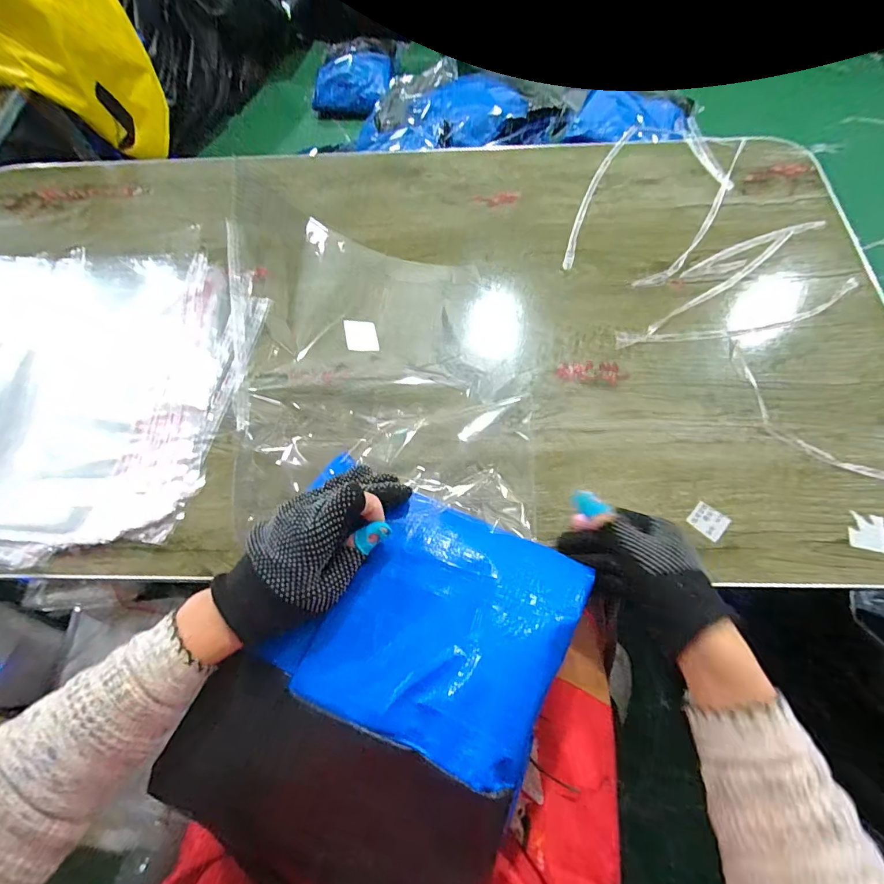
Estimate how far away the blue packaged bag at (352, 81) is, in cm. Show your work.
Opposite edges: (314, 85), (390, 85)
Real span ≈ 24.1 cm
Span in pixels = 390 − 314 = 76 px
Focal length ≈ 460 px
Depth = focal length × real span ÷ span in pixels = 460 × 24.1 ÷ 76 = 145.9 cm
